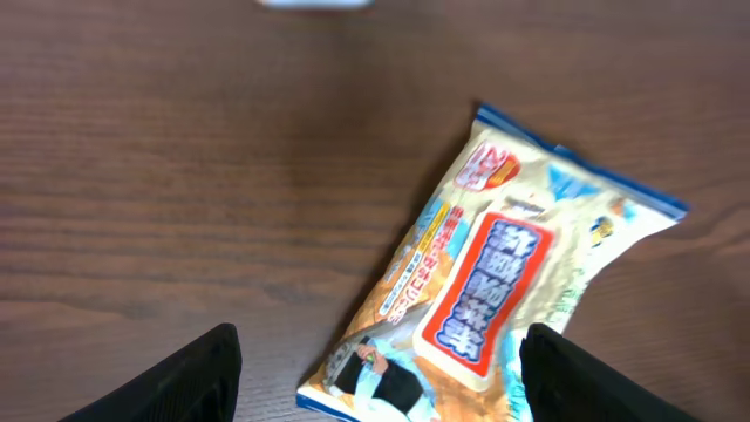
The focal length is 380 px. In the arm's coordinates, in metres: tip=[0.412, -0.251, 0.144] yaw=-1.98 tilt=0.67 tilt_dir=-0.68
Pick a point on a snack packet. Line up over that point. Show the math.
Snack packet: at (504, 281)
Where the gripper would land: (325, 308)
Gap right in the picture ≈ 0.086 m
Gap up in the picture ≈ 0.017 m
Picture right, in the arm's axes = (cos(yaw), sin(yaw)) = (cos(-1.98), sin(-1.98)) = (-0.398, -0.917)
Picture up, in the arm's axes = (-sin(yaw), cos(yaw)) = (0.917, -0.398)
Move = gap right × picture right + gap up × picture up = 0.086 × (-0.398, -0.917) + 0.017 × (0.917, -0.398) = (-0.019, -0.086) m
New position = tip + move = (0.412, -0.251) + (-0.019, -0.086) = (0.393, -0.337) m
Distance to move = √((-0.019)² + (-0.086)²) = 0.088 m
Lined up before moving (within 0.02 m)? 0.088 ≥ 0.02, so no
